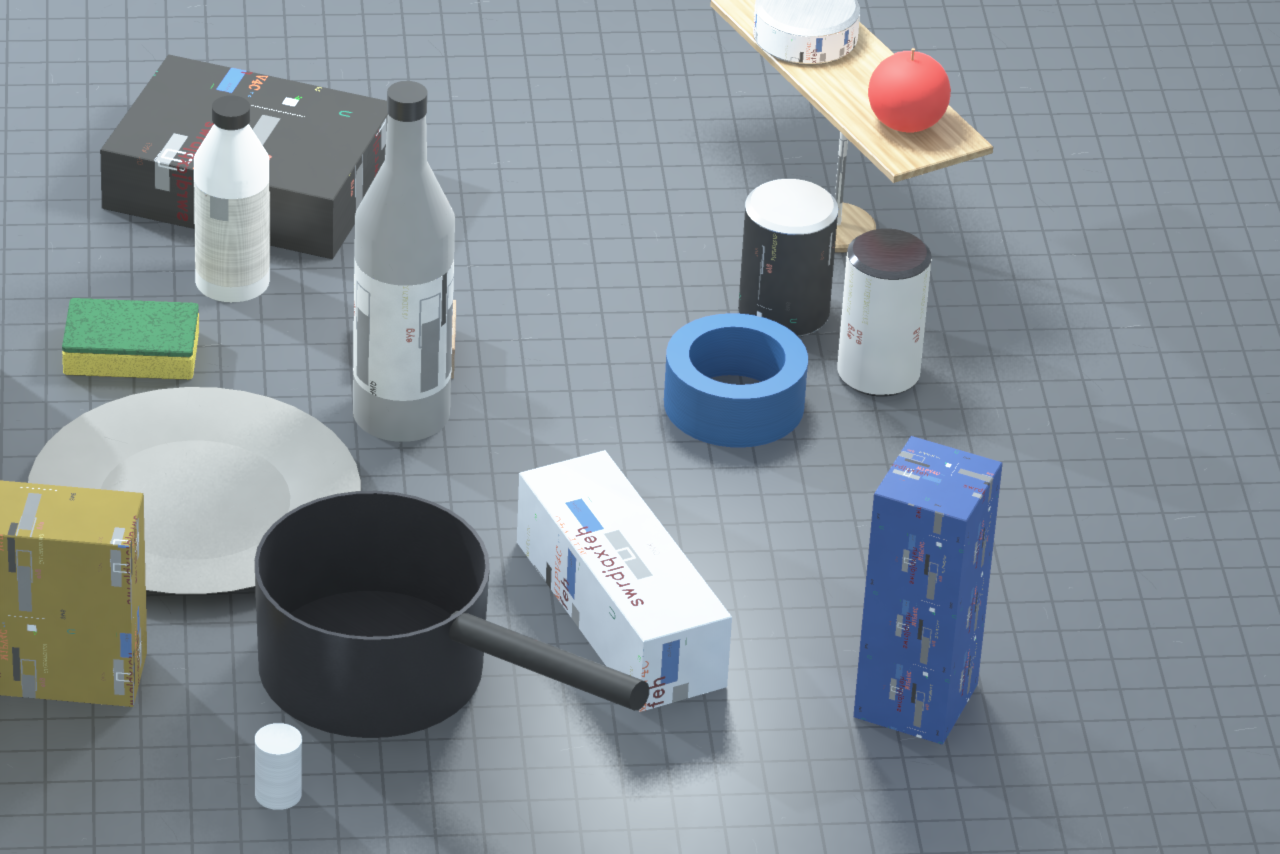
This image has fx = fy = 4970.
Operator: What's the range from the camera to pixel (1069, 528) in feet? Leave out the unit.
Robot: 12.5
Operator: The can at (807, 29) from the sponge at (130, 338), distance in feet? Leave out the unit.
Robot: 2.0
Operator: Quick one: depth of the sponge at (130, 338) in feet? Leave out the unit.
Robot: 12.8
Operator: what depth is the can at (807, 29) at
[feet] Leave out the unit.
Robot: 13.1
